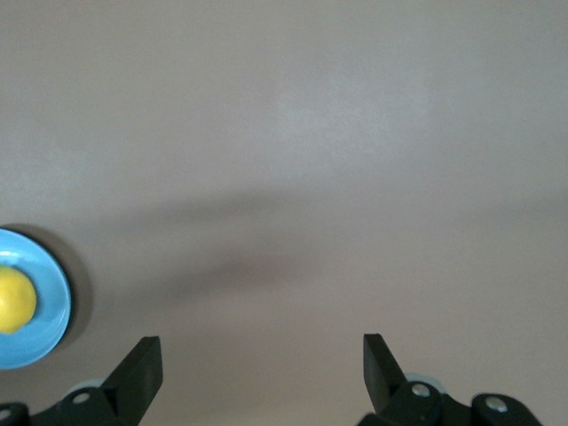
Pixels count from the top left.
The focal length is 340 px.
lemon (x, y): x=15, y=303
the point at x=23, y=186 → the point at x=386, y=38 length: 51.7 centimeters
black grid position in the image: no black grid in view
